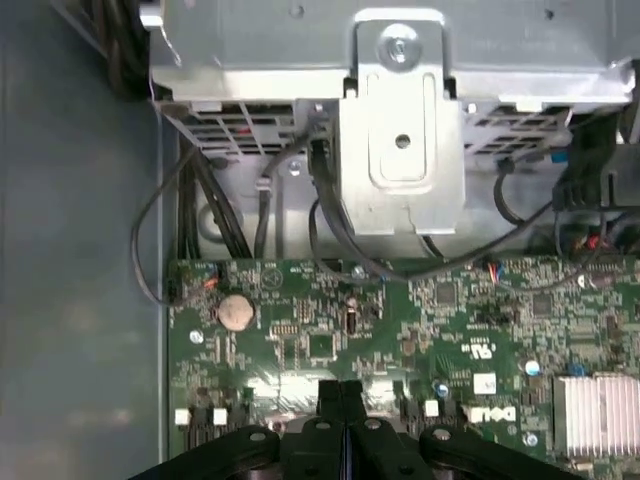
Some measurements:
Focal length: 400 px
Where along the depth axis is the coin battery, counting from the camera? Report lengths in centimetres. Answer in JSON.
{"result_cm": 22.4}

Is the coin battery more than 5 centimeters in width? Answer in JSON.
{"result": false}

